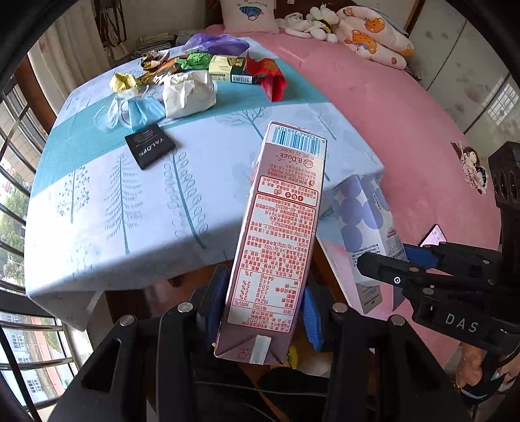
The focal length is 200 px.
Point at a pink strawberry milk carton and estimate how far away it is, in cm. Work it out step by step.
Pixel: (279, 234)
Opposite edges: (238, 237), (312, 254)
Apparent span = √((312 - 238)² + (254 - 237)²) = 76 px
Physical span ≈ 3.8 cm
Distance from the camera = focal length · physical span / apparent span = 200 · 3.8 / 76 = 10.0 cm
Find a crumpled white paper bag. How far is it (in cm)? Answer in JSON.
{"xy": [188, 92], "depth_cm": 24.3}
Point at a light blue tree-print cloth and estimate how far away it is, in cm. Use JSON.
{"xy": [129, 211], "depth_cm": 21.3}
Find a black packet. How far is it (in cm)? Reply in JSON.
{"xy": [149, 149], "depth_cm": 24.2}
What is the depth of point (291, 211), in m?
0.10
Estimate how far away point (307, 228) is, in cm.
10.0
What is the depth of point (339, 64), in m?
0.77
